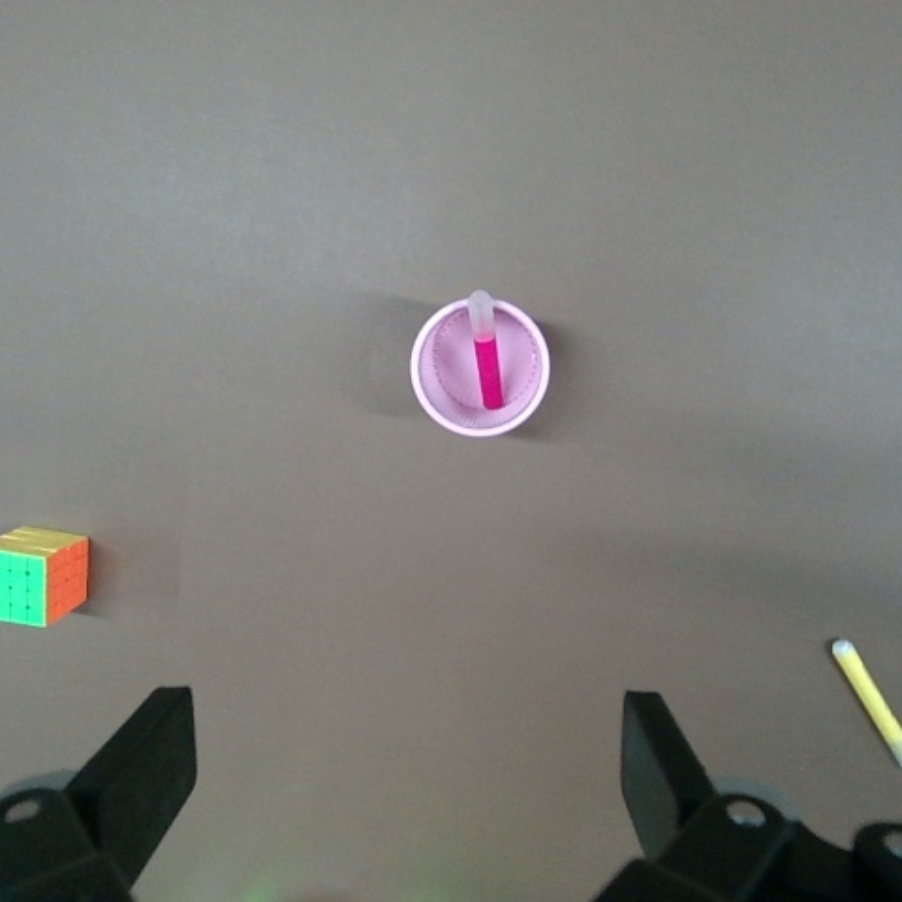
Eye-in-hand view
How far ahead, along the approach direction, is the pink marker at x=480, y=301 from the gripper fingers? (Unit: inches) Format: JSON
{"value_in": 11.9}
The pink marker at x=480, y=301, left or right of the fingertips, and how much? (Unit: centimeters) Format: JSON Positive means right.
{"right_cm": 2.6}
